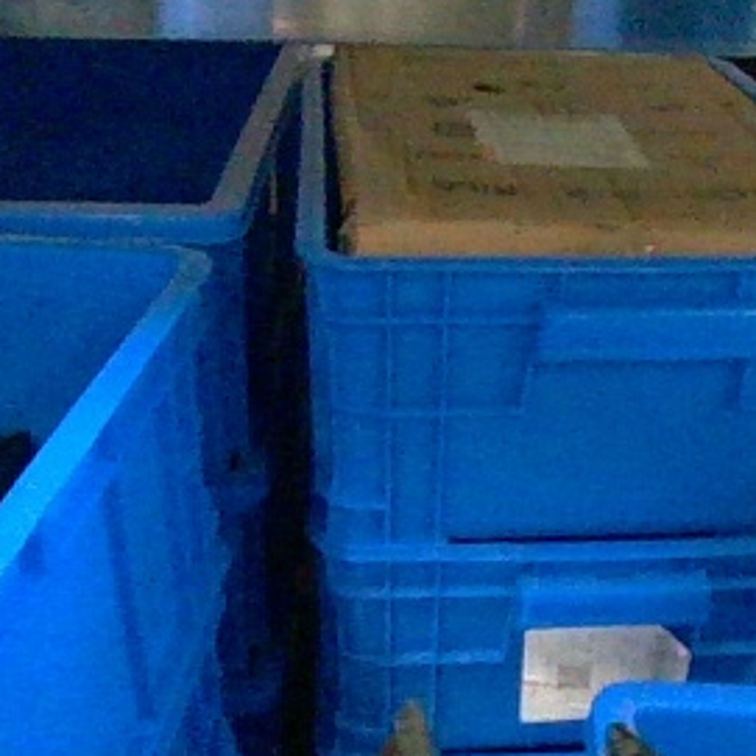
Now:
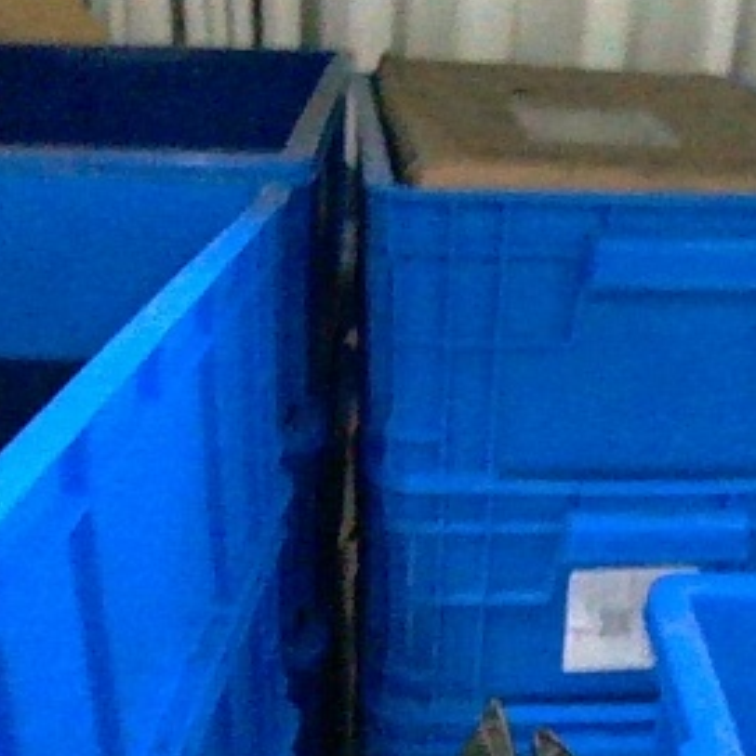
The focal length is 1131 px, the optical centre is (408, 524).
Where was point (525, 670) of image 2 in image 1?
[482, 721]
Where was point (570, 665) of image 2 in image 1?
[528, 716]
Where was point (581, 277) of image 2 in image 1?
[531, 346]
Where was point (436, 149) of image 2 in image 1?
[380, 190]
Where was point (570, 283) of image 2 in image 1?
[518, 351]
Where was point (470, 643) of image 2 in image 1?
[423, 701]
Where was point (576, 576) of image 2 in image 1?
[531, 634]
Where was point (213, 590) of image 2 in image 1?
[132, 715]
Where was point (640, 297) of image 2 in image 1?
[593, 363]
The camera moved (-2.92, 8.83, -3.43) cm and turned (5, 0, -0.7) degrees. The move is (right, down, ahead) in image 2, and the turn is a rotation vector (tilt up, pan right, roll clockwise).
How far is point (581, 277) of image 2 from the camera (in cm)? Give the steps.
In image 1: (531, 346)
Lens distortion: small
Corrected for the turn = (531, 346) rotated by (-5, 0, 0.7) degrees = (531, 448)
Parallax in y = 448 - 277 = 171 px
Pixels from centre = 448 - 524 = -76 px
Depth = (focal length * move down - pixels from centre * move ahead) / parallax = (1131 * 8.83 - (-76) * (-3.43)) / 171 = (9986.73 - 260.68) / 171 = 9726.05 / 171 = 56.9 cm
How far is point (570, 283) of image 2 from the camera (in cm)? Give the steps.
In image 1: (518, 351)
Lens distortion: small
Corrected for the turn = (518, 351) rotated by (-5, 0, 0.7) degrees = (518, 452)
Parallax in y = 452 - 283 = 169 px
Pixels from centre = 452 - 524 = -72 px
Depth = (focal length * move down - pixels from centre * move ahead) / parallax = (1131 * 8.83 - (-72) * (-3.43)) / 169 = (9986.73 - 246.96) / 169 = 9739.77 / 169 = 57.6 cm
